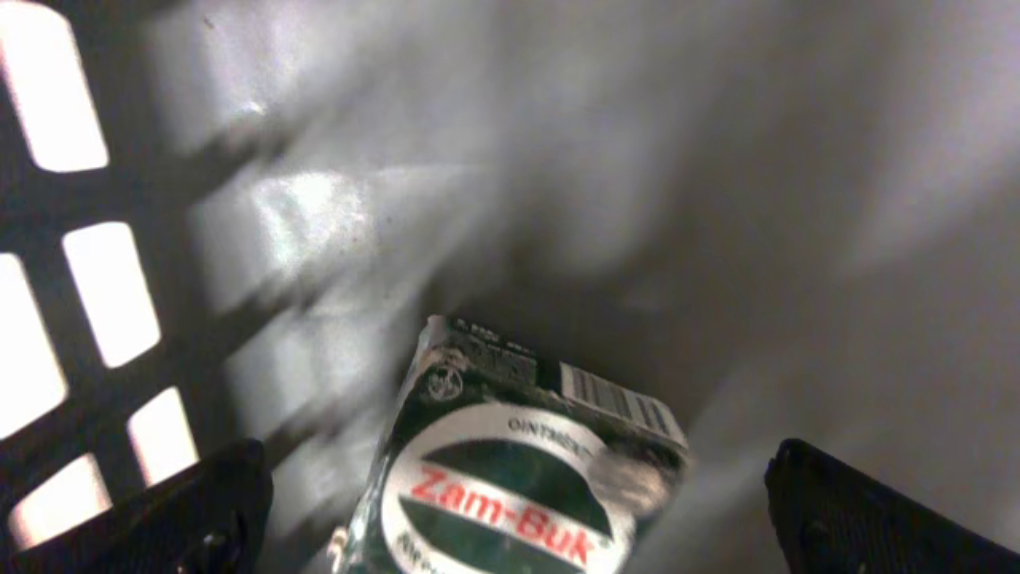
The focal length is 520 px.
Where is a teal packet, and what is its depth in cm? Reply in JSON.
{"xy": [533, 456], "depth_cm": 10.4}
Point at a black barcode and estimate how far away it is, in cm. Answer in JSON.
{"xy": [590, 389], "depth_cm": 12.3}
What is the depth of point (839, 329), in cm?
13.9
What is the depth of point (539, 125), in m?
0.12
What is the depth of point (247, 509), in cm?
9.1
